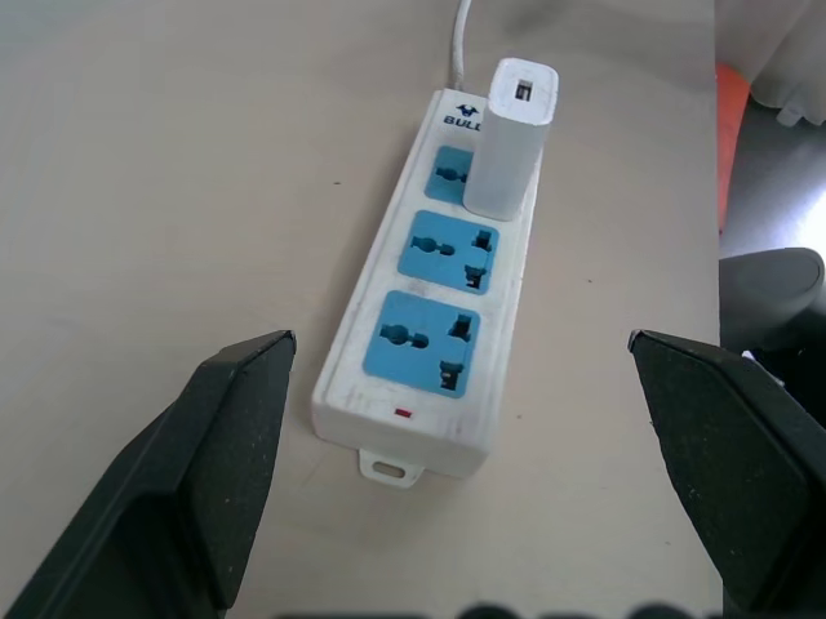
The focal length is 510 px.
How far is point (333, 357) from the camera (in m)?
0.160
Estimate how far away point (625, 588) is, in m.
0.161
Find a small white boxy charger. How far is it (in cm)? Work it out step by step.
Position in the image: (518, 116)
Endpoints: (488, 217), (533, 62)
Apparent size = √((533 - 488)² + (217 - 62)²) = 161 px
Physical size ≈ 5.6 cm
Depth = focal length · physical size / apparent size = 510 · 5.6 / 161 = 17.7 cm
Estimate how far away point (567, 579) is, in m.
0.161
